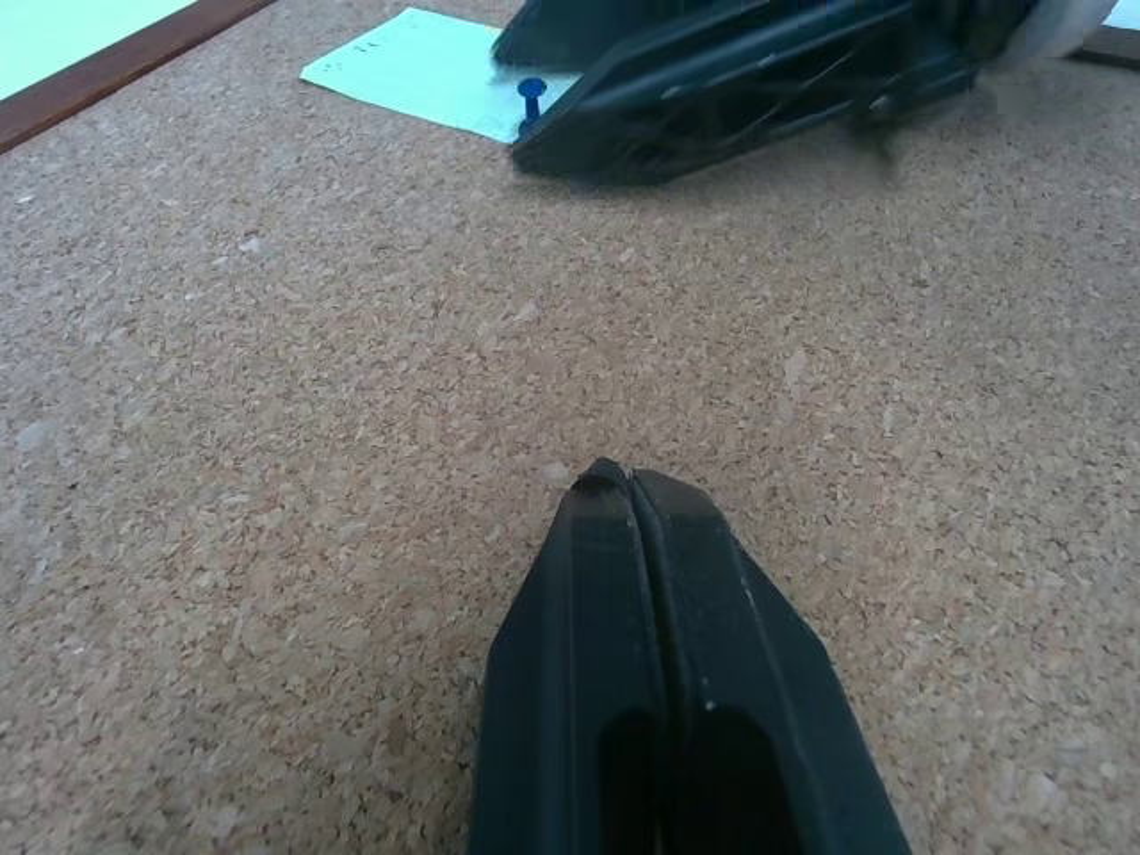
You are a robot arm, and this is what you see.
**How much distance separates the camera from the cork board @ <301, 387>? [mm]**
121

